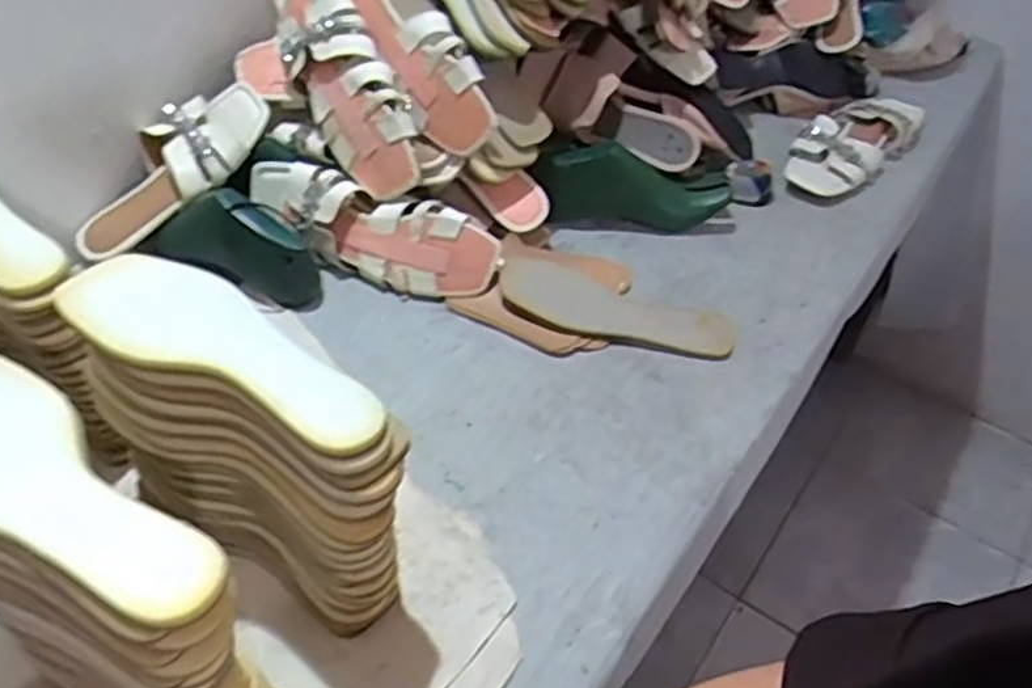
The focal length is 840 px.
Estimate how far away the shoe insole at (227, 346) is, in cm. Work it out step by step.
Opposite edges: (64, 283), (385, 429)
Real size ~ 22.7 cm
Size in the image = sqrt((385 - 64)**2 + (429 - 283)**2) = 353 px
Depth = focal length * real size / size in the image = 840 * 22.7 / 353 = 54.0 cm
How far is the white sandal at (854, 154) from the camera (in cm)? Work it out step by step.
Opposite edges: (796, 187), (902, 101)
Real size ~ 17.9 cm
Size in the image = sqrt((902 - 796)**2 + (187 - 101)**2) = 136 px
Depth = focal length * real size / size in the image = 840 * 17.9 / 136 = 110.6 cm
